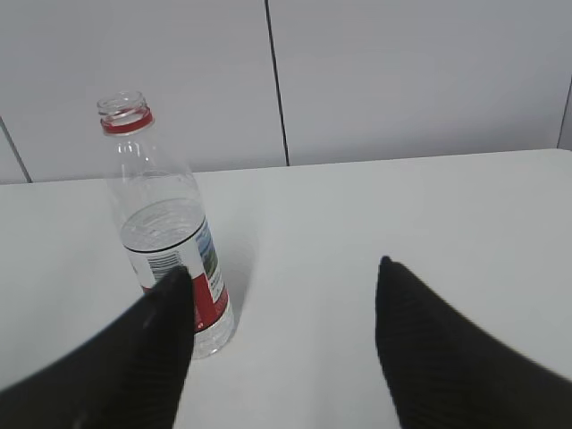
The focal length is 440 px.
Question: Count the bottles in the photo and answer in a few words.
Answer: One bottle

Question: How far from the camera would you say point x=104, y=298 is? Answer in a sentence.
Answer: As far as I can tell, point x=104, y=298 is 18.0 inches from the camera.

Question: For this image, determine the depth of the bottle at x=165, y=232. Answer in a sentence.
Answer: The camera depth at the bottle at x=165, y=232 is 12.4 inches.

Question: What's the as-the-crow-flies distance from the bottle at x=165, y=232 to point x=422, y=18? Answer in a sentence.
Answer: The distance of the bottle at x=165, y=232 from point x=422, y=18 is about 16.0 inches.

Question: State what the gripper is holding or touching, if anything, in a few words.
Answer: Nothing

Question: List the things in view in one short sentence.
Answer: A clear plastic bottle with a red and white label stands on a white table, with two dark gripper fingers in the foreground and a pale wall or panel behind.

